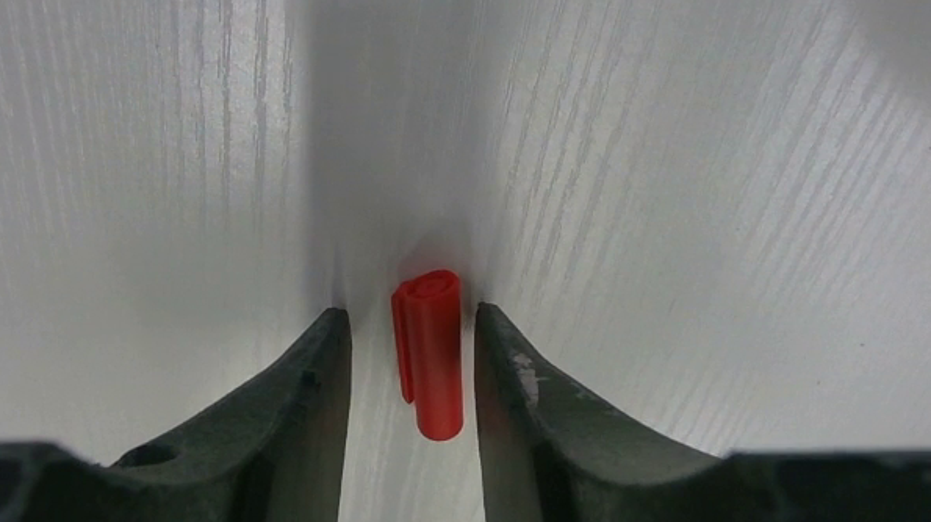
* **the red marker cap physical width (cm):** 1.4
